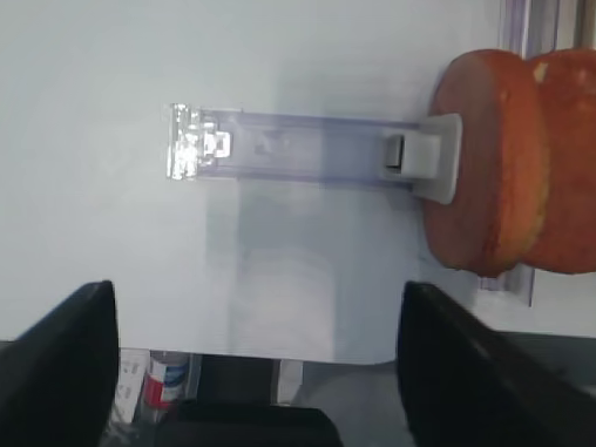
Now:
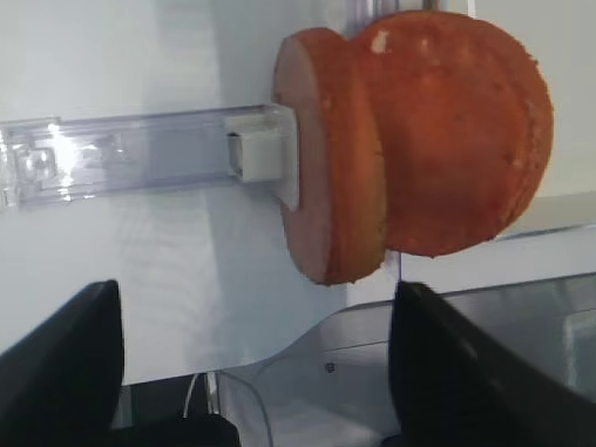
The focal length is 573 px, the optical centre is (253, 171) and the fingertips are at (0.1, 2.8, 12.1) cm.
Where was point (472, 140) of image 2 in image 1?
out of view
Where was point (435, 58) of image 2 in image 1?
[592, 87]
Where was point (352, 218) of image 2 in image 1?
[517, 197]
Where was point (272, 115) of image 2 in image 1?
[431, 125]
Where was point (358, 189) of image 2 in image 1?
[526, 171]
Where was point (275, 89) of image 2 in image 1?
[433, 107]
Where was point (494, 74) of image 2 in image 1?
out of view
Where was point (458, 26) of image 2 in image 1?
out of view
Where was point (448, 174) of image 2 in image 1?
out of view
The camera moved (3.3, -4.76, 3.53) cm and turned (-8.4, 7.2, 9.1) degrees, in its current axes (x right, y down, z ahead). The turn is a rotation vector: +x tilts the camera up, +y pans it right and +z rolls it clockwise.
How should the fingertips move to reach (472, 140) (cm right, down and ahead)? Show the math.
Same point in image 1: out of view, so can't triangulate
Depth by eye ≈ 20.2 cm
Right of the camera = (x - centre x) × depth / focal length = (472 - 253) × 20.2 / 573 = 7.7 cm
Down from the camera = (y - centre y) × depth / focal length = (140 - 171) × 20.2 / 573 = -1.1 cm
Offset = (right, down, depth) - fingertips = (7.7, -1.1, 20.2) - (0.1, 2.8, 12.1) = (7.6, -3.9, 8.1) cm
Between the fingers? no
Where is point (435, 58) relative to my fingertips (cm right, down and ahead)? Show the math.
Same point in image 1: (592, 87)
Lens distortion: small
With the camera's turn undone = (592, 87) rotated by (8.4, -7.2, -9.1) degrees = (489, -40)
Parallax in y = -40 - 58 = -98 px
Pixels from centre = -40 - 171 = -211 px
Depth = (focal length × move down - pixels from centre × move ahead) / parallax = (573 × (-4.76) - (-211) × 3.53) / (-98) = (-2727.48 - (-744.83)) / (-98) = -1982.65 / (-98) = 20.2 cm
Right of the camera = (x - centre x) × depth / focal length = (435 - 253) × 20.2 / 573 = 6.4 cm
Down from the camera = (y - centre y) × depth / focal length = (58 - 171) × 20.2 / 573 = -4.0 cm
Offset = (right, down, depth) - fingertips = (6.4, -4.0, 20.2) - (0.1, 2.8, 12.1) = (6.3, -6.8, 8.1) cm
Between the fingers? no
